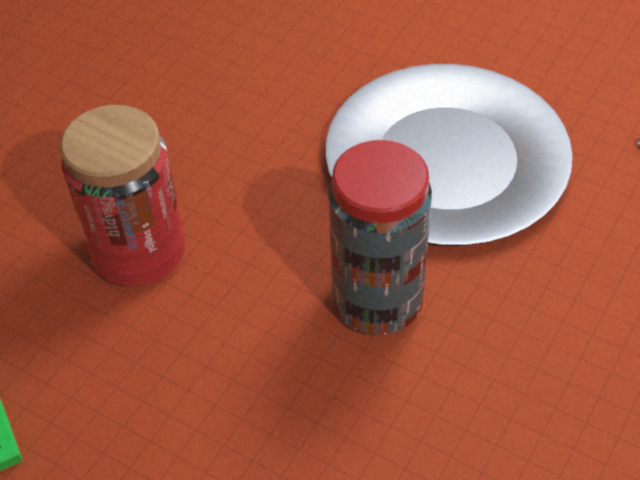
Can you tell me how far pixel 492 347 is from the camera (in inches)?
31.09

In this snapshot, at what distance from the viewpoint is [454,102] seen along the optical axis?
37.01 inches

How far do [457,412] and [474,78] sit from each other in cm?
33.1

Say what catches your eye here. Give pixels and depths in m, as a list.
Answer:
- plate (465, 145): 0.910 m

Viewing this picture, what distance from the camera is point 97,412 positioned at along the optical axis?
765 millimetres

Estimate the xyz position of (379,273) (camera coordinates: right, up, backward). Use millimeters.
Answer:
(41, -23, -732)

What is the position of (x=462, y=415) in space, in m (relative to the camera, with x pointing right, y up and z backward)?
(0.101, -0.125, -0.756)

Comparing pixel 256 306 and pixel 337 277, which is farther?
pixel 256 306

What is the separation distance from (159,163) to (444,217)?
23.9 cm

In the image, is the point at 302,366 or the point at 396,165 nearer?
the point at 396,165

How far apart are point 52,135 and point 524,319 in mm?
440

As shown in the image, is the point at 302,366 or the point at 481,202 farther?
the point at 481,202

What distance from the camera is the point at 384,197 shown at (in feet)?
2.260

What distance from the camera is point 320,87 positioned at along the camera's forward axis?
0.965 metres

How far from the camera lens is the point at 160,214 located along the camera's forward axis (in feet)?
2.562

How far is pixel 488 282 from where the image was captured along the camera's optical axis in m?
0.826

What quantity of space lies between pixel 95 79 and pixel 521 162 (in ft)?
1.295

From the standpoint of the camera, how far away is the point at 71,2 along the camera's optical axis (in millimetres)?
1049
